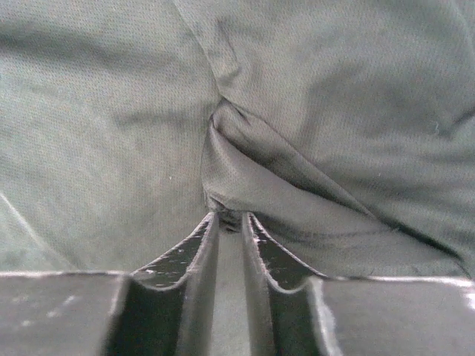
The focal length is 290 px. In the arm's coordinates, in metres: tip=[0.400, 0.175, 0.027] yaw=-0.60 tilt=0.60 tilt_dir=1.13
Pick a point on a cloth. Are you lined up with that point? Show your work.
Cloth: pixel (319, 116)
Where the gripper would land if it went straight down: (230, 219)
Offset right in the image ≈ 0.041 m
Offset up in the image ≈ 0.052 m
Image right, in the arm's axes = (cos(yaw), sin(yaw)) = (cos(-0.60), sin(-0.60)) = (0.825, -0.565)
Image up, in the arm's axes = (-sin(yaw), cos(yaw)) = (0.565, 0.825)
Move = offset right · image right + offset up · image up = 0.041 · (0.825, -0.565) + 0.052 · (0.565, 0.825) = (0.063, 0.020) m
Target = tip + move = (0.400, 0.175) + (0.063, 0.020) = (0.463, 0.195) m
Distance to move = √(0.063² + 0.020²) = 0.066 m
Lined up (within 0.02 m)? 0.066 ≥ 0.02, so no
